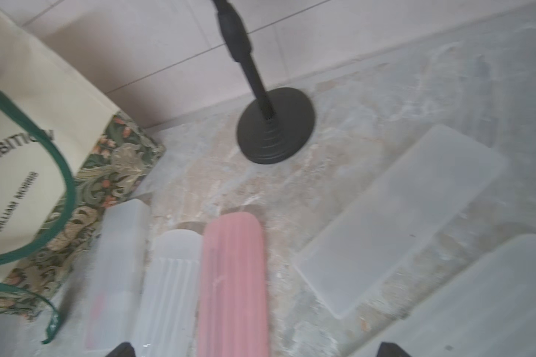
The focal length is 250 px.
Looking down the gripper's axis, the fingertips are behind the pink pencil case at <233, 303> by 13.9 centimetres.
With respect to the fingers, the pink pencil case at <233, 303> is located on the left.
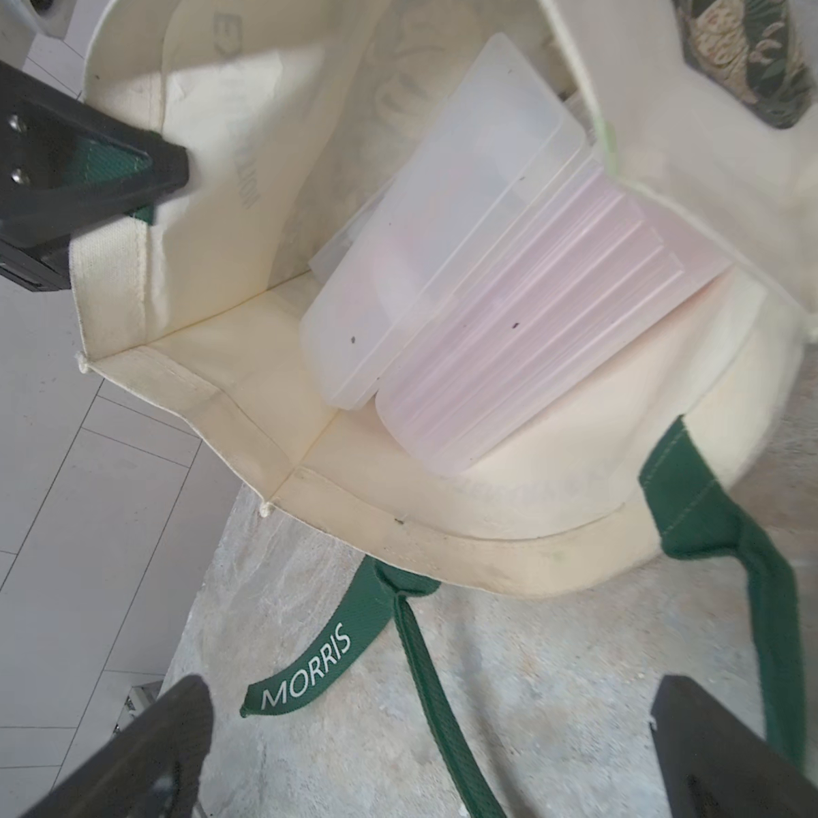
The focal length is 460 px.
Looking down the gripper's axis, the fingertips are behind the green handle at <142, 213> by 17.2 centimetres.
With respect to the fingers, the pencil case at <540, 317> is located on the right.
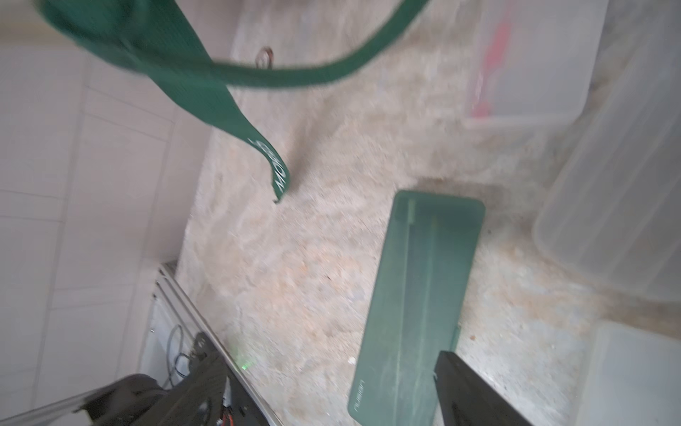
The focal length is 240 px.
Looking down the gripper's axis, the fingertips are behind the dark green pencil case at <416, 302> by 8.8 centimetres.
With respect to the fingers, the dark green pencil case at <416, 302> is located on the right.
